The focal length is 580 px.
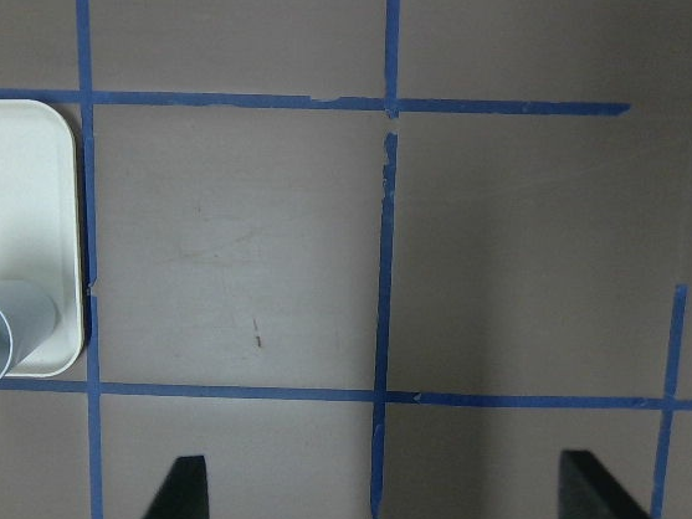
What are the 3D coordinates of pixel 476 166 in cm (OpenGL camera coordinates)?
(10.3, 7.3, -45.8)

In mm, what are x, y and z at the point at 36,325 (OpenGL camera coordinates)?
(-234, -50, -431)

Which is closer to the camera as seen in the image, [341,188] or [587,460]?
[587,460]

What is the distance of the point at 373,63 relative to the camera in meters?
0.447

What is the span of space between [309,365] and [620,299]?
26.0 cm

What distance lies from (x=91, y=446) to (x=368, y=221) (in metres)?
0.306

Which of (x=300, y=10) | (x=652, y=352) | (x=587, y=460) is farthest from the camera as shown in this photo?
(x=652, y=352)

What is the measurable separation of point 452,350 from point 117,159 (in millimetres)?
313

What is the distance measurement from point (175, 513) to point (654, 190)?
45.6 centimetres

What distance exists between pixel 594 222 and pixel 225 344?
316mm

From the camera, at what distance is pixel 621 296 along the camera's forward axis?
47.4 cm

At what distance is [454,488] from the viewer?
0.497m

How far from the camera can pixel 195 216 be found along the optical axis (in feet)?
1.521

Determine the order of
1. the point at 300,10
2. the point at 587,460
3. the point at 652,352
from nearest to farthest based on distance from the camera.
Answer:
the point at 587,460 → the point at 300,10 → the point at 652,352

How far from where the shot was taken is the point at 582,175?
460mm

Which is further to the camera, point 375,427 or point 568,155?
point 375,427

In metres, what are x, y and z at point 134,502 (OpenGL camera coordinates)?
(-0.184, -0.212, -0.498)

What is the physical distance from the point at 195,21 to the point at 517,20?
247mm

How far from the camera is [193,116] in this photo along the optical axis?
0.452m

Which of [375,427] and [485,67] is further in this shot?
[375,427]

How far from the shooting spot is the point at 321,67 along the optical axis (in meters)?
0.447

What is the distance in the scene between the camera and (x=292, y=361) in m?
0.481

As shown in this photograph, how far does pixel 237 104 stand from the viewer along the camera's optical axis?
45.1 centimetres
